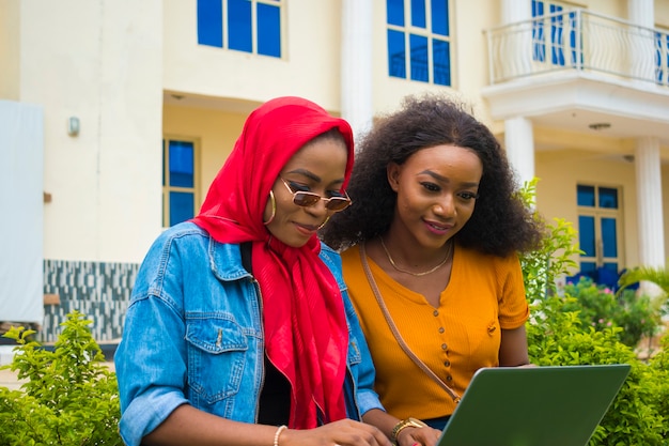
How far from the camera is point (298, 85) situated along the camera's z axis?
1152 centimetres

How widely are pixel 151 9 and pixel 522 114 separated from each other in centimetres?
533

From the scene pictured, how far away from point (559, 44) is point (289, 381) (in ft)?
41.3

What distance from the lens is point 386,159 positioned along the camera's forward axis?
2.93m

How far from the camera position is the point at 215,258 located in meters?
2.13

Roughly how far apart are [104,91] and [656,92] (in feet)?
25.6

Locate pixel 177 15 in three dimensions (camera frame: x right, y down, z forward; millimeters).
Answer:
(-1803, -2387, 10680)

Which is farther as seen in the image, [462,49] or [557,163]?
[557,163]

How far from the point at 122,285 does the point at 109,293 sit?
0.15m

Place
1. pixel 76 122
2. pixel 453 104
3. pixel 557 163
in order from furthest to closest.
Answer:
pixel 557 163 → pixel 76 122 → pixel 453 104

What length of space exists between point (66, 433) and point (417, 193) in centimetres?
126

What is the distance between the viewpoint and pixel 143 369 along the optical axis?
1.98m

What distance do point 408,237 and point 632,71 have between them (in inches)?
447

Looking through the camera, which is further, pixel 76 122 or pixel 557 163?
pixel 557 163

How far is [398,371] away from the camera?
2.75 meters

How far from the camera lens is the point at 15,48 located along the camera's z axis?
9.20 meters

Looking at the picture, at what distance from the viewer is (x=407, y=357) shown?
275 centimetres

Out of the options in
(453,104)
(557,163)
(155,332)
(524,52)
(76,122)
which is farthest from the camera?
(557,163)

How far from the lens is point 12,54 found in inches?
366

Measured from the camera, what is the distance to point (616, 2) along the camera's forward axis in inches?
590

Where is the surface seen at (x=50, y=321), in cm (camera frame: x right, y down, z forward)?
(-278, 96, 909)

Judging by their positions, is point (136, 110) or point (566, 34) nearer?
point (136, 110)

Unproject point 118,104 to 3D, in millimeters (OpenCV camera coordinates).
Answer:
(-2242, -1229, 9609)
